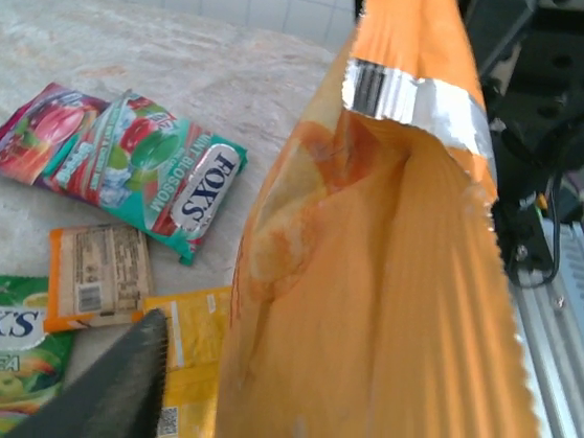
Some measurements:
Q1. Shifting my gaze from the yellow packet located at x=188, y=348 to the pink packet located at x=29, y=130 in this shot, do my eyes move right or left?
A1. left

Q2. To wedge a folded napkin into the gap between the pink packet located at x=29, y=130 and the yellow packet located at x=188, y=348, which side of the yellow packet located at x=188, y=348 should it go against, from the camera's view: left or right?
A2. left

